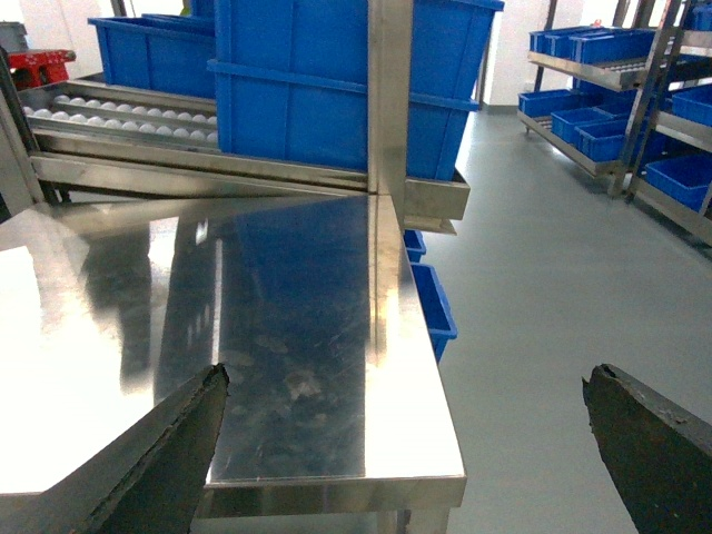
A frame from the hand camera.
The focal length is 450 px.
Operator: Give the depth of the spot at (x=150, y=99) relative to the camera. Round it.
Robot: 115 cm
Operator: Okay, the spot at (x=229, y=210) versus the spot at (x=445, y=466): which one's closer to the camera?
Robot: the spot at (x=445, y=466)
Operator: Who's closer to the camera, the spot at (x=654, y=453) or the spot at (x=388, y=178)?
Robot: the spot at (x=654, y=453)
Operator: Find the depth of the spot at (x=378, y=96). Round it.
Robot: 70 cm
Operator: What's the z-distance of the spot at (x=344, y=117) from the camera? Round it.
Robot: 81 cm
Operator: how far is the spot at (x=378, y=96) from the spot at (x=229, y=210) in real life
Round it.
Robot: 30 cm
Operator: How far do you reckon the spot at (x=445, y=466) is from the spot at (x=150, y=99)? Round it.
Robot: 119 cm
